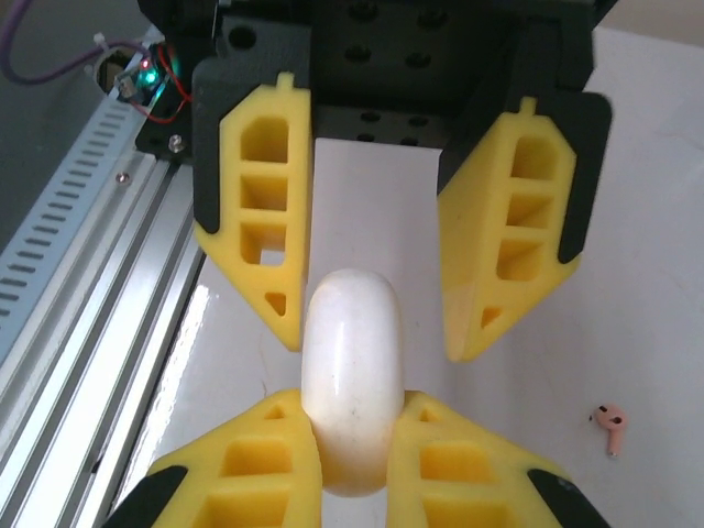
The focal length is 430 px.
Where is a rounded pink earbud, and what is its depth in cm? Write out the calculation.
Pixel: (609, 415)
Edge pixels: (605, 404), (621, 445)
Size in the image = sqrt((621 - 605)^2 + (445 - 404)^2) = 44 px
True size ≈ 2.7 cm
Distance = focal length * true size / size in the image = 430 * 2.7 / 44 = 26.4 cm
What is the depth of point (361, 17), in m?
0.102
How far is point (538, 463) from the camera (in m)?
0.064
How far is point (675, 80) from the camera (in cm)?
49.4
